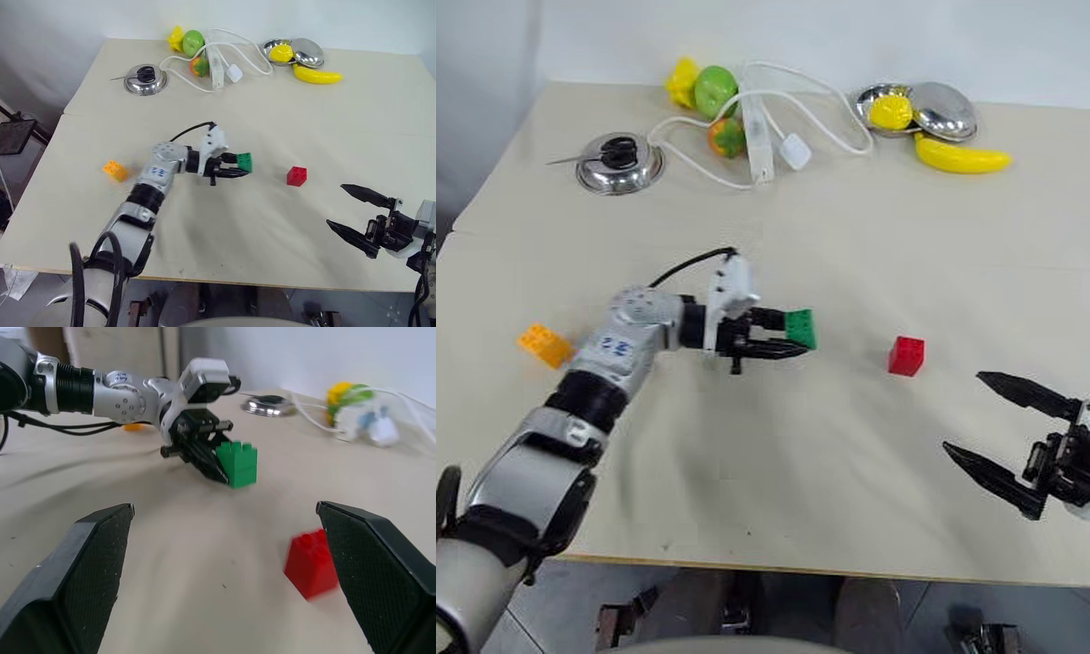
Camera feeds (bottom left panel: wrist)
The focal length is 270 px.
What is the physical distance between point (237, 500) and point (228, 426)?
0.115 meters

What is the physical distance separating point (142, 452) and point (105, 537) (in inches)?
14.87

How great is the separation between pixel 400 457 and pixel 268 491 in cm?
26.7

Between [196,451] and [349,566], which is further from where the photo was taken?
[196,451]

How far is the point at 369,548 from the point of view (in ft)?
0.235

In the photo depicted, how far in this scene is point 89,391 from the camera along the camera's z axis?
32.3cm

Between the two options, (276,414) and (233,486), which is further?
(276,414)

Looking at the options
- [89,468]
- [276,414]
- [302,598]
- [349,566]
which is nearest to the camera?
[349,566]

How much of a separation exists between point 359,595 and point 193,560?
17.9 centimetres

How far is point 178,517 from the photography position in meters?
0.294

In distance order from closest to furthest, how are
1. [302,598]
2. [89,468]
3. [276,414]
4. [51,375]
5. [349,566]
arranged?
[349,566]
[302,598]
[51,375]
[89,468]
[276,414]

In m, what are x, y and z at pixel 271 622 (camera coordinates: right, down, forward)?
(0.041, 0.095, 0.189)

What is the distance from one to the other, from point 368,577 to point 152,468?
349mm

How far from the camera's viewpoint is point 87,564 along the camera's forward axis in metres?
0.065

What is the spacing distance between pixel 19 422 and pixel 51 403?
0.343 ft

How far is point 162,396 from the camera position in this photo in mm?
366

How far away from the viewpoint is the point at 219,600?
0.672ft

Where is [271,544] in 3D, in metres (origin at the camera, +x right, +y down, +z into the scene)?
(0.055, 0.052, 0.258)

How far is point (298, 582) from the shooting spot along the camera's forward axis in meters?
0.212

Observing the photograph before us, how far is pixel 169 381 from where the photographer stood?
382 millimetres

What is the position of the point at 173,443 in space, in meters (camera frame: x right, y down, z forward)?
(-0.055, -0.061, 0.360)

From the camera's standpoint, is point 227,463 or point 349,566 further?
point 227,463

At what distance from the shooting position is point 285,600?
0.672ft
